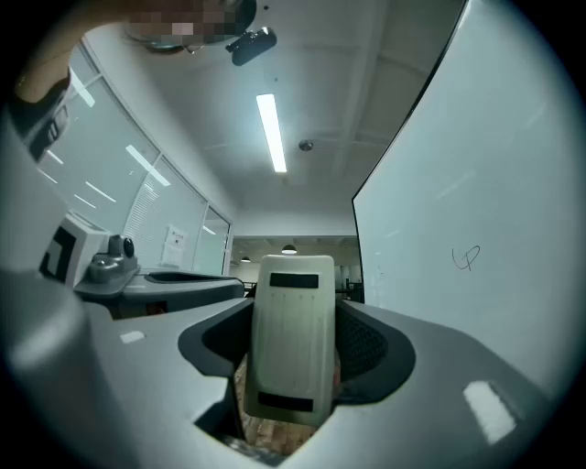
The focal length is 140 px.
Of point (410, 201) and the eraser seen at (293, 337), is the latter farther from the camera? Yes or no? No
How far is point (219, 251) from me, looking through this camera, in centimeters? It's about 252.2 centimeters away.
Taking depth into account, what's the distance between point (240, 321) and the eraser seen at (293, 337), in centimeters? Around 3.3 centimeters.
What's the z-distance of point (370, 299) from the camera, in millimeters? Looks like 617 millimeters.
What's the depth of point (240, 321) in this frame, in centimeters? Around 7.1 centimeters.
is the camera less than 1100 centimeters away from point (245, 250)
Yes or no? Yes
